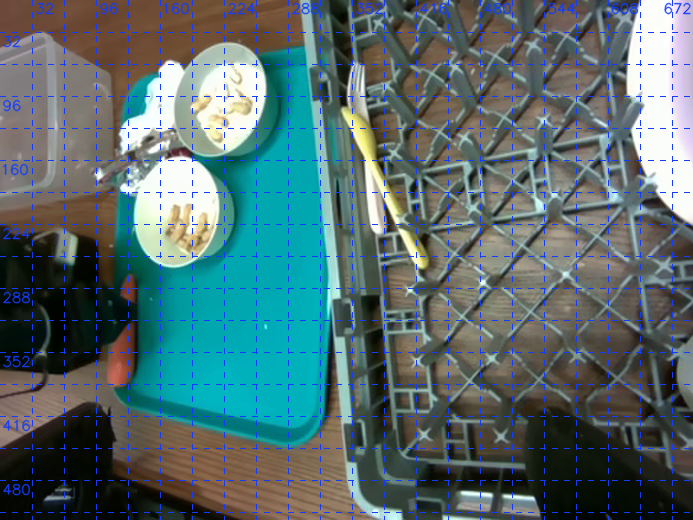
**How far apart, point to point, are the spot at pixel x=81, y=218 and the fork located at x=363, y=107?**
0.432 m

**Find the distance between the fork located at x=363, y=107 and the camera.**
0.434 m

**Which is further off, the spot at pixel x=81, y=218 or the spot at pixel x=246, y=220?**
the spot at pixel x=81, y=218

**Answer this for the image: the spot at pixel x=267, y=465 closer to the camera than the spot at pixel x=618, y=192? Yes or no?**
no

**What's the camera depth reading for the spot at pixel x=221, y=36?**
0.544 m

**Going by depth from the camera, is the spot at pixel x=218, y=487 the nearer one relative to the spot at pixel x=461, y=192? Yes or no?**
no

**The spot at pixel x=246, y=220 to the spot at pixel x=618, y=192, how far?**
0.352 m

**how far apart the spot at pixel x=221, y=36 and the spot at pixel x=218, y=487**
0.522 m

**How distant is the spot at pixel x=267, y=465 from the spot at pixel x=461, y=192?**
0.343 m

